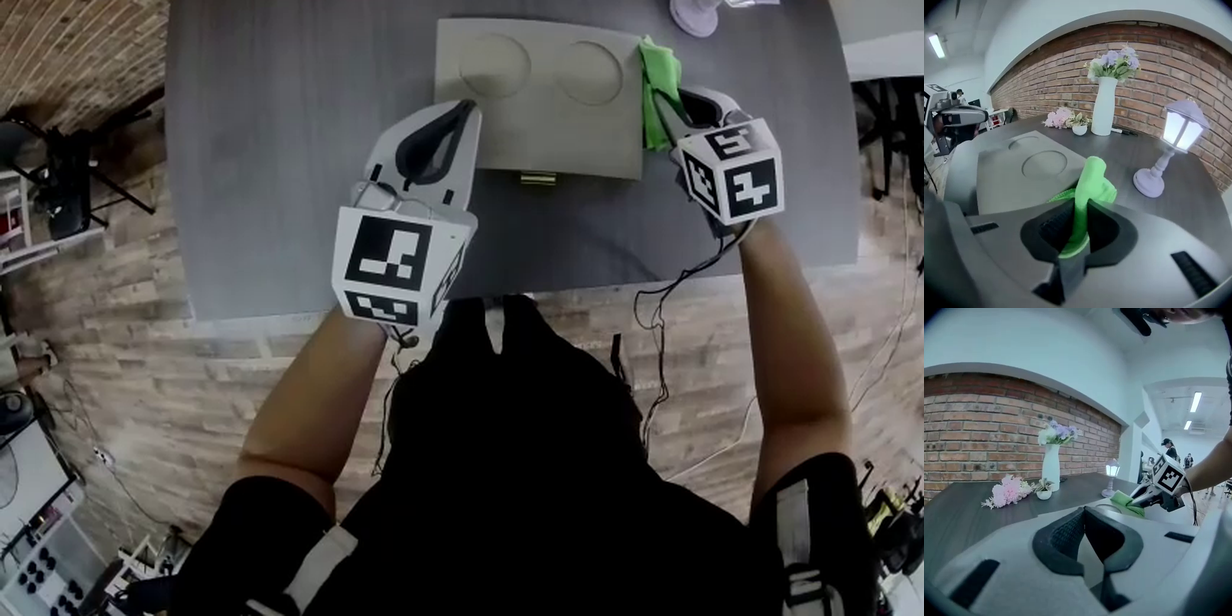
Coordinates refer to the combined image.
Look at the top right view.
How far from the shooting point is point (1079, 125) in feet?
1.08

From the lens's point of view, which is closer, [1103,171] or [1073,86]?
[1103,171]

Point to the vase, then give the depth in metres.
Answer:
[1104, 105], 0.326 metres

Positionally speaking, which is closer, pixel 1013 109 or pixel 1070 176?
pixel 1070 176

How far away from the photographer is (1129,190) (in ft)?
0.53

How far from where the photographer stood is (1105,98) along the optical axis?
0.31 meters

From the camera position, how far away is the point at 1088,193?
0.10 m

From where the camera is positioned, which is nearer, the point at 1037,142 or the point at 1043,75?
the point at 1037,142

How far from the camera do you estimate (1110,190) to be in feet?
0.36

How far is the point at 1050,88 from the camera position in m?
0.71

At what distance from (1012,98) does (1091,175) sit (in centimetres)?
189.8

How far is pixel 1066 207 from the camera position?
0.08 metres

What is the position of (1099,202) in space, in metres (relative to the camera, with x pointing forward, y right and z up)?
(0.089, 0.023, -0.052)

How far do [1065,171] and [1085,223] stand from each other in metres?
0.08

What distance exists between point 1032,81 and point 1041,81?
17.5 cm

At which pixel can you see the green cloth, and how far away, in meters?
(1091, 180), 0.109 meters

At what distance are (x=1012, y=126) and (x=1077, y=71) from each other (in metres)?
0.58

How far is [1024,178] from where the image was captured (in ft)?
0.40

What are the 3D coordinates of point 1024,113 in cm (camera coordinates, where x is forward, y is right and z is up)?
(115.5, -77.6, 58.1)
